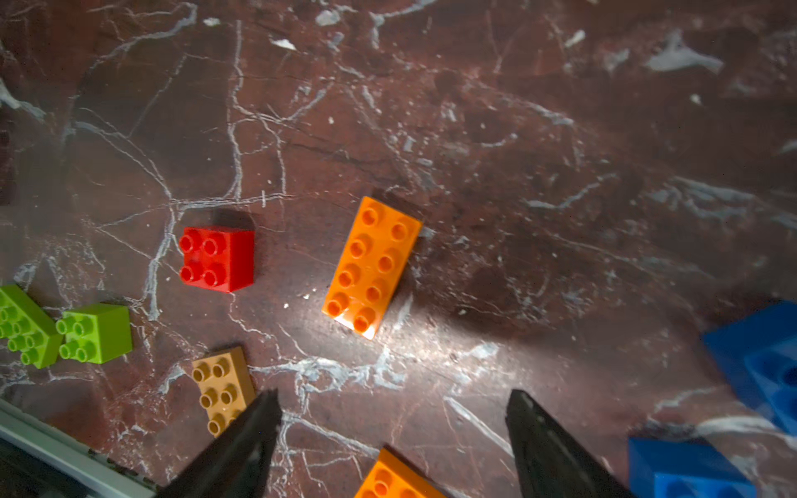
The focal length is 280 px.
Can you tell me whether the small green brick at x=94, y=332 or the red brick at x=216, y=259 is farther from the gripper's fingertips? small green brick
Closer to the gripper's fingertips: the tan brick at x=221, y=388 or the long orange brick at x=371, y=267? long orange brick
